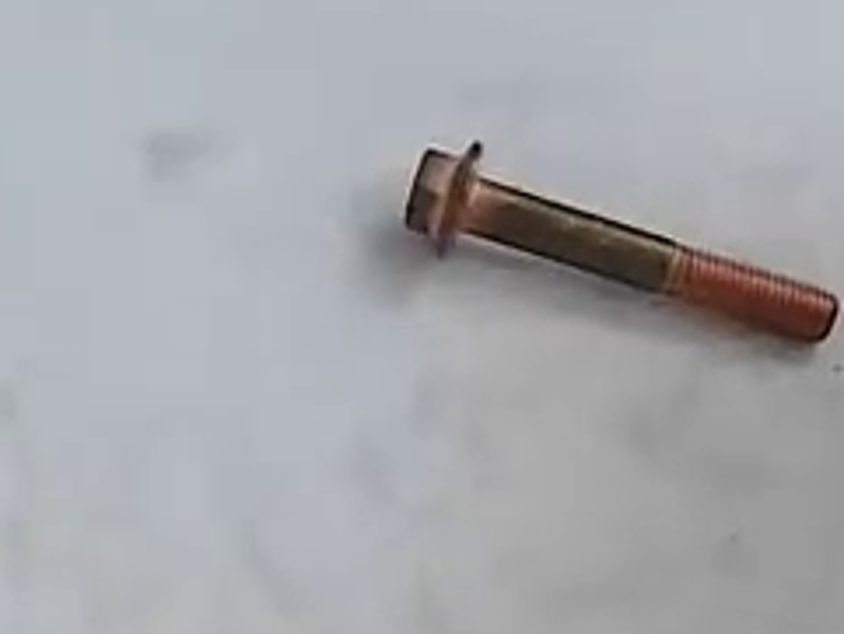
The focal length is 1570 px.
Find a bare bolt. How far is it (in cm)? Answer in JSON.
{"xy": [614, 253], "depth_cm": 25.3}
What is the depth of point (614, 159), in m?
0.274
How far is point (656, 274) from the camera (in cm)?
25.3
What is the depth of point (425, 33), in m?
0.289
